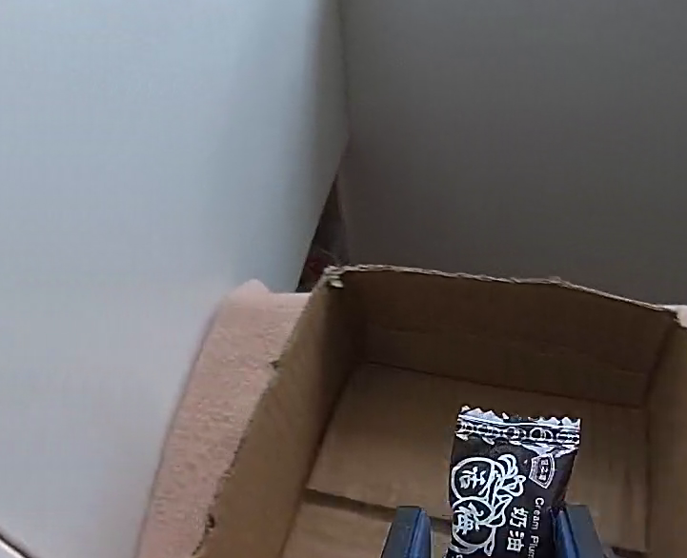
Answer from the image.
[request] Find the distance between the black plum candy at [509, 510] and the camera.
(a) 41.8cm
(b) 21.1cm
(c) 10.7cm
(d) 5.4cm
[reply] c
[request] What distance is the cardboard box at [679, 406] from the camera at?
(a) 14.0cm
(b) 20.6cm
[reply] b
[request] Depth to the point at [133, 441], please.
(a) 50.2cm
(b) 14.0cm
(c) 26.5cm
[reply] c
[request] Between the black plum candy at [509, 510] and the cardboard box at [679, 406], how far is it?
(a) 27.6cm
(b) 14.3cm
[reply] b
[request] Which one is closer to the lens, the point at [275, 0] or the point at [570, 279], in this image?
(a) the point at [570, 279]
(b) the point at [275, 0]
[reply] b
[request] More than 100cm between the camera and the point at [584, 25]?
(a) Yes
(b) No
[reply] b
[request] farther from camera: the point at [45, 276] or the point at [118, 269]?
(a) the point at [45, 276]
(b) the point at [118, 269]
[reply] b
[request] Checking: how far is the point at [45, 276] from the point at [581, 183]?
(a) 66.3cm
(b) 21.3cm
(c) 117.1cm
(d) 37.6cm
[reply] a
